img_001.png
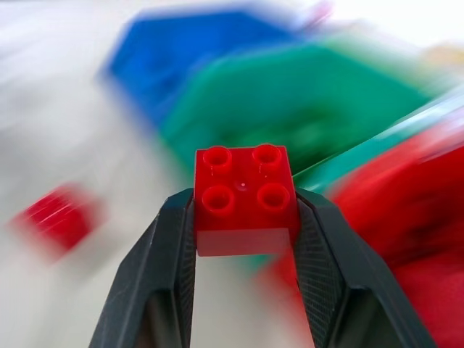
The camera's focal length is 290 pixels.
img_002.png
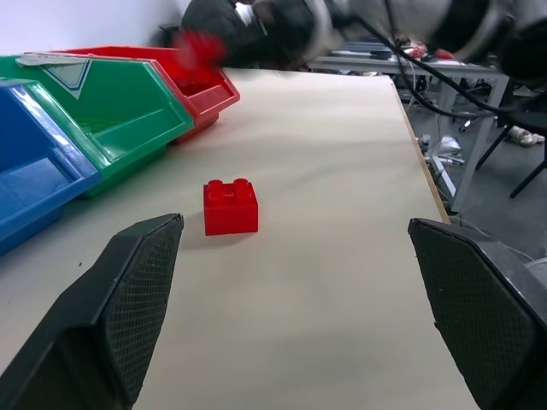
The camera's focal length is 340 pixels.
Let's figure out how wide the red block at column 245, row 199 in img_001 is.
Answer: Something like 3.1 cm.
